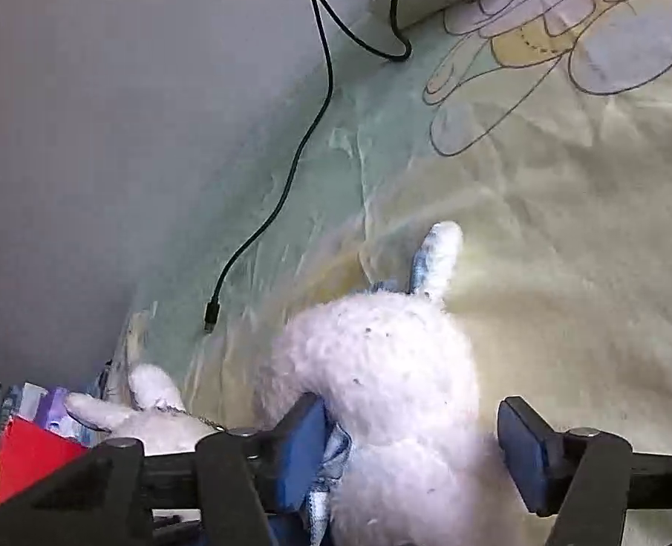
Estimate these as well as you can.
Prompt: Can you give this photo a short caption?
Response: Gripper reaching for a white plush toy

Prompt: How far does the camera sit from pixel (469, 245)? Give it in millimeters. A rough figure will do. Return JSON.
Response: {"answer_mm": 228}

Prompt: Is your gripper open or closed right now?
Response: The gripper is open, with its two jaws apart.

Prompt: Estimate the distance that separates the red box near (34, 455) and pixel (59, 351). Give it in millimeters. A rough figure will do. Return JSON.
Response: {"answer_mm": 751}

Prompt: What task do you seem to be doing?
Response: Picking up a stuffed toy

Prompt: pixel (59, 351) vs the red box near (34, 455), which is further away
Return JSON.
Response: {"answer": "pixel (59, 351)"}

